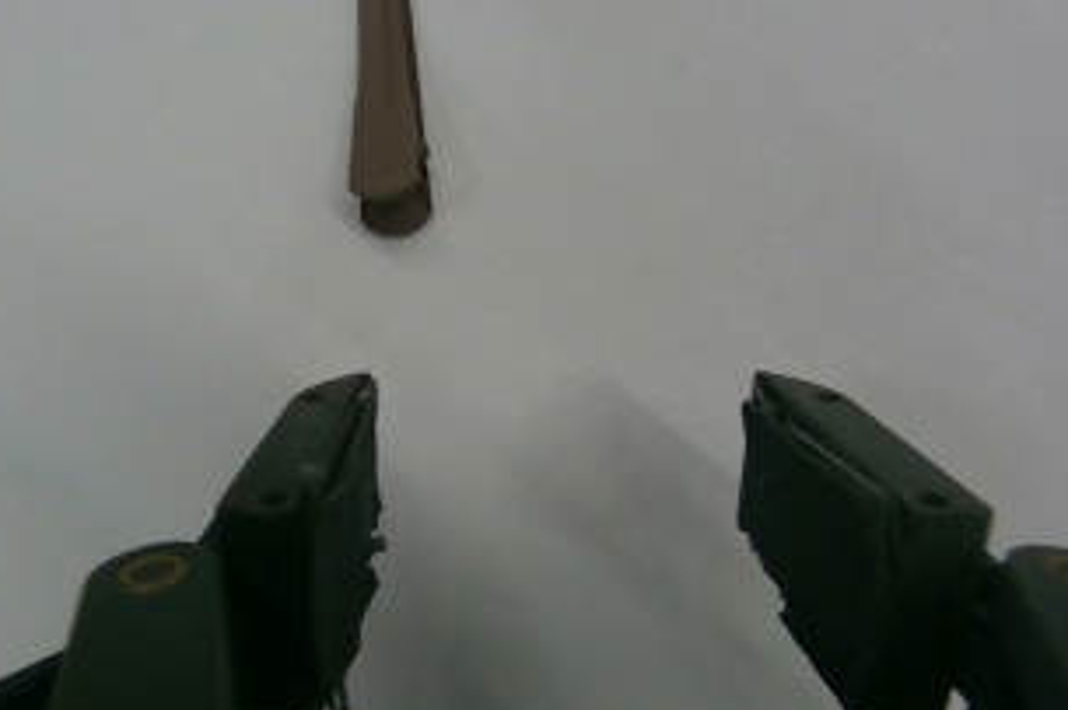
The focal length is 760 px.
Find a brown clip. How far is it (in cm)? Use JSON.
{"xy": [386, 103], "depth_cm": 13.9}
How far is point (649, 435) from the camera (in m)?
0.14
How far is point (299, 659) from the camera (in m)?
0.07
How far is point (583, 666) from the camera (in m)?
0.14
